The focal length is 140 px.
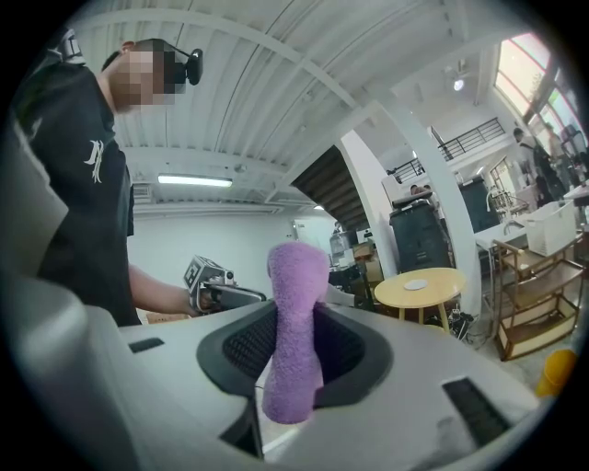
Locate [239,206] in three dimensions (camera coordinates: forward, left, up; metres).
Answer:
(3.248, 1.331, 0.695)

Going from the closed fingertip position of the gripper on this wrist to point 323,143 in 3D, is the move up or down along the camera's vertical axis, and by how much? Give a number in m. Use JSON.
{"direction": "up", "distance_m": 1.421}

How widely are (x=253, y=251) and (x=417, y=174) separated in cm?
663.2

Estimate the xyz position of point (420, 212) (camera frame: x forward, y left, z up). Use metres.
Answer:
(1.253, -1.430, 0.260)

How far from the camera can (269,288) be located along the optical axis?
3339mm

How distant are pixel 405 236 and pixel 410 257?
0.821 ft

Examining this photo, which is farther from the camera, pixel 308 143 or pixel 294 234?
pixel 294 234

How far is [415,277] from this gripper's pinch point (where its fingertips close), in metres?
1.132

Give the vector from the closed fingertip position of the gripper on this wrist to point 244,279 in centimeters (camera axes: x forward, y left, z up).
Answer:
(298.6, 116.3, -99.1)

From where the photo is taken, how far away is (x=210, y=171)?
212.5 centimetres

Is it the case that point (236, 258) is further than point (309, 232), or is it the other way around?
point (309, 232)

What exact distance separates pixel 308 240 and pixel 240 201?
2.364 metres

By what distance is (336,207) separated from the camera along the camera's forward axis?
3.327 metres

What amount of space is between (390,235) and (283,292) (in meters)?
2.228

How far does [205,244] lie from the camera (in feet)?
9.382

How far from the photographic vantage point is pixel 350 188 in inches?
107.02

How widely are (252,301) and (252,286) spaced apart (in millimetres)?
3260

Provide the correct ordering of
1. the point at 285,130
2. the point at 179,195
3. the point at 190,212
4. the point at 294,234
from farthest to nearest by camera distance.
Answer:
the point at 294,234
the point at 190,212
the point at 179,195
the point at 285,130

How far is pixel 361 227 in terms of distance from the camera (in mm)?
2456

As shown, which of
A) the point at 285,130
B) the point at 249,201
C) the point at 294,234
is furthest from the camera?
the point at 294,234

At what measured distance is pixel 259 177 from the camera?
269.2 centimetres

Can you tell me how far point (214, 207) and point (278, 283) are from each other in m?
3.425

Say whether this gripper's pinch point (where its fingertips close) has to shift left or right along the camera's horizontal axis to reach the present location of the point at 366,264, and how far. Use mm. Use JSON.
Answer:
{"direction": "right", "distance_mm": 962}

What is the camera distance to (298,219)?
4.523 meters

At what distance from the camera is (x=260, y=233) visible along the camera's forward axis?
370.0 centimetres

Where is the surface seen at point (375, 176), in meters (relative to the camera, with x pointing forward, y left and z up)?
(2.260, -1.499, 1.090)

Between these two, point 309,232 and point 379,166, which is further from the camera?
point 309,232
